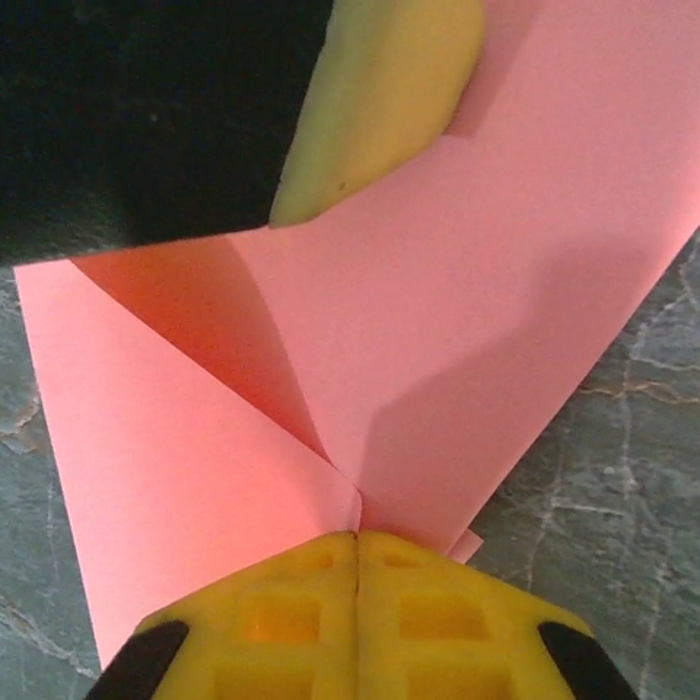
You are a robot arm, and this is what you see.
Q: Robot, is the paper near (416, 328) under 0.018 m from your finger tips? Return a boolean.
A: false
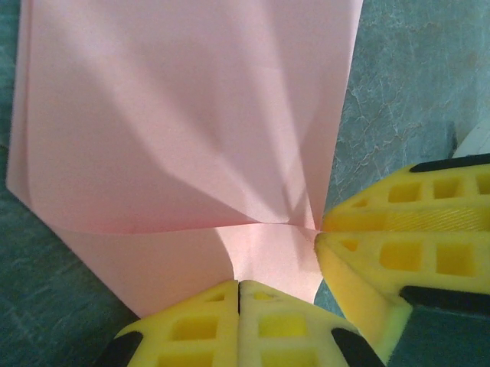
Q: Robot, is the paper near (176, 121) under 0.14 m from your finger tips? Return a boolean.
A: true
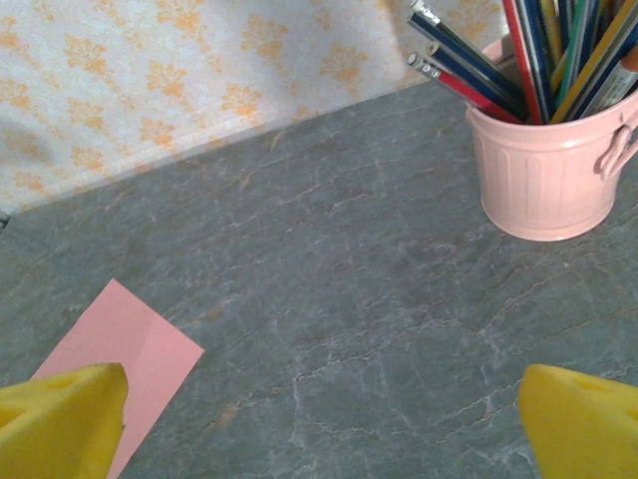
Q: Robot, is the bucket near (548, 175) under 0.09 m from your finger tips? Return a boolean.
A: false
